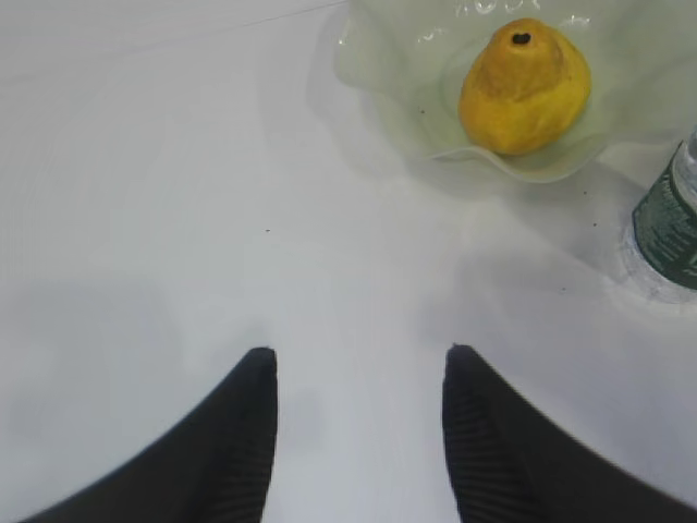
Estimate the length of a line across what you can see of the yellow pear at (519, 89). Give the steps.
Physical span ≈ 6.6 cm
Edges: (477, 58), (570, 126)
Span in the image = √((570 − 477)² + (126 − 58)²) = 115 px
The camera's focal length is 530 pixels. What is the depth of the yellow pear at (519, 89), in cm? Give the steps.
Depth = focal length × physical span / span in the image = 530 × 6.6 / 115 = 30.4 cm
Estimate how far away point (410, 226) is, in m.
0.330
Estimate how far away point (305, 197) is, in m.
0.351
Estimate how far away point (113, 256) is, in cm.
35.4
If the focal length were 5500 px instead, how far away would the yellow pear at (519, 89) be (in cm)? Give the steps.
Depth = focal length × physical span / span in the image = 5500 × 6.6 / 115 = 315.7 cm
